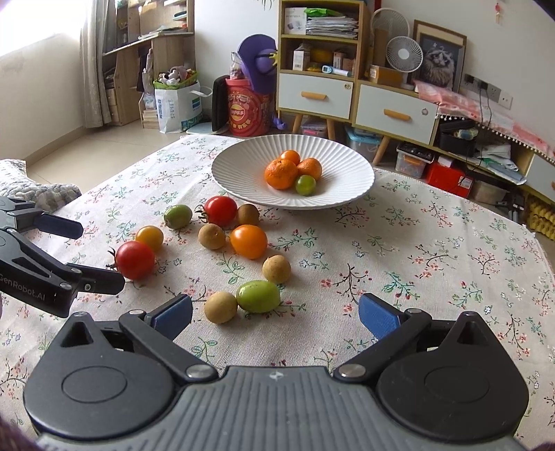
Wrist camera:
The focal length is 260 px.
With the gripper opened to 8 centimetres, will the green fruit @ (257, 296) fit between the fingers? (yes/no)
Yes.
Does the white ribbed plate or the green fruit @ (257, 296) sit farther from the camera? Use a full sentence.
When the white ribbed plate and the green fruit @ (257, 296) are compared by camera distance, the farther is the white ribbed plate.
